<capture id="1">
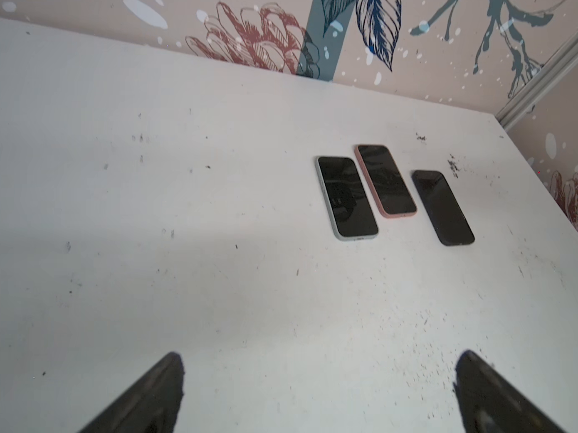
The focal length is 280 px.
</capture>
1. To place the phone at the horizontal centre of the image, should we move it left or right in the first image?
left
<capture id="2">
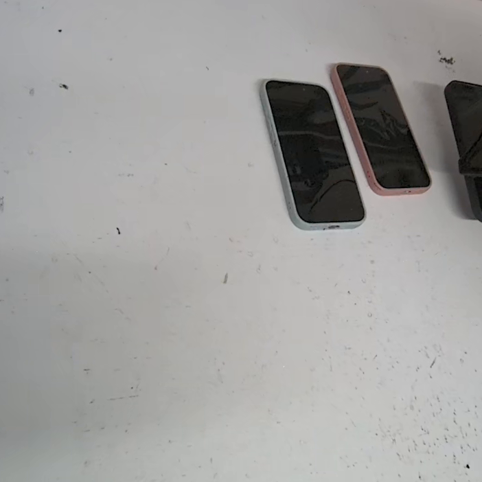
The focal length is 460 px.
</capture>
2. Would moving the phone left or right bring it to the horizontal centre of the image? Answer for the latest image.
left
